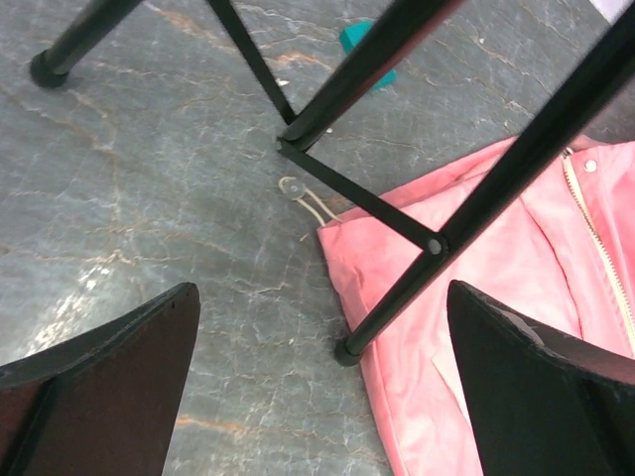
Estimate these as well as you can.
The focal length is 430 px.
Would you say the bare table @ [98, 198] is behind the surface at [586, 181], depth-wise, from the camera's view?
No.
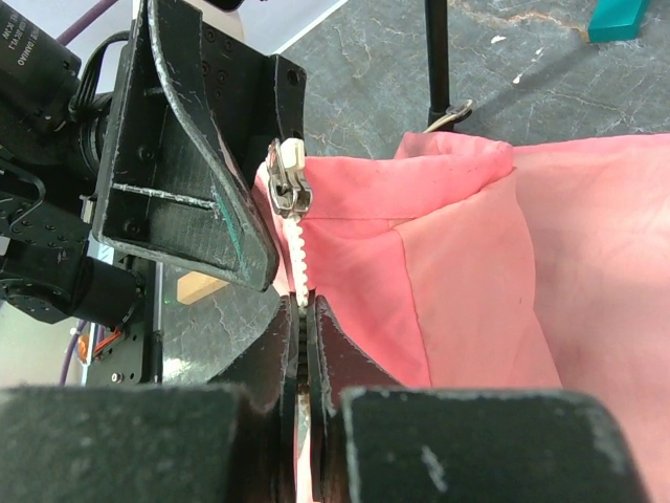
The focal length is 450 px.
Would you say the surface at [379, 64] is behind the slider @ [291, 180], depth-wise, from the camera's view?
Yes.
